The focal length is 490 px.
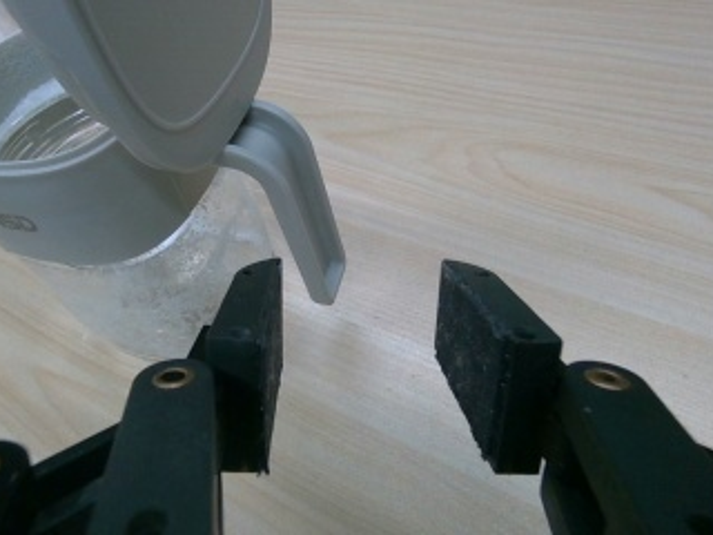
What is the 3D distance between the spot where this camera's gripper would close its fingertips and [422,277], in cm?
9.6

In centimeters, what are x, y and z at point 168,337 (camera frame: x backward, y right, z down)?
(-17.2, -6.9, 2.6)

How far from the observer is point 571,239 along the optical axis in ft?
0.691

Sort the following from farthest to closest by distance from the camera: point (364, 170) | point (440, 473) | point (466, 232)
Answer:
point (364, 170) → point (466, 232) → point (440, 473)

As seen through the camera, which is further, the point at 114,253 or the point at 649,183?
the point at 649,183

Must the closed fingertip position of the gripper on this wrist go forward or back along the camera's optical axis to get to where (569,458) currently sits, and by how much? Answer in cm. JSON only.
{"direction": "back", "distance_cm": 4.5}

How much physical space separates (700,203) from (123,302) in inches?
9.19

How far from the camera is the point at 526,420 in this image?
0.075 metres

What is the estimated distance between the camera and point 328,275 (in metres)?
0.164

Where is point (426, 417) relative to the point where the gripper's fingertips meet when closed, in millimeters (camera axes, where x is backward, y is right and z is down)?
(-57, 24, 46)

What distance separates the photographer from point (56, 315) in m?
0.209

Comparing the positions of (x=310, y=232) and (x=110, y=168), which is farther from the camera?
(x=310, y=232)

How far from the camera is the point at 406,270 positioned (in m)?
0.208

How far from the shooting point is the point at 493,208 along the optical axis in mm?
225

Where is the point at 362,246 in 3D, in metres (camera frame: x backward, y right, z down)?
(-0.219, 0.002, -0.009)

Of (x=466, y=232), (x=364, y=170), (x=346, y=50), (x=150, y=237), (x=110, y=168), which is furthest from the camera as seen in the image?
(x=346, y=50)

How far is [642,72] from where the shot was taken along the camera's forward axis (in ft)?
0.898

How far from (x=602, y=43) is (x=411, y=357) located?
0.234 meters

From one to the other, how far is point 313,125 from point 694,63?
0.208 metres

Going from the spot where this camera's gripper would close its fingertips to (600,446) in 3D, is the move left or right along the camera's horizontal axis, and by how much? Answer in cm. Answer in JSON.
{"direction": "right", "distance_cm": 2.7}

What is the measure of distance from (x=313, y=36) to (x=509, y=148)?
172 mm

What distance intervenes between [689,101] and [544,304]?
0.150 m

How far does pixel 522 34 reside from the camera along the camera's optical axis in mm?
309

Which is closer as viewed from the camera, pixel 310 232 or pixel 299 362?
pixel 310 232

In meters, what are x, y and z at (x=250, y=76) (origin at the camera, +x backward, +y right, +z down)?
(-0.123, -0.027, -0.049)

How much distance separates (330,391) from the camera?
0.178m

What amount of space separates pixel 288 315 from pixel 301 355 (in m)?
0.020
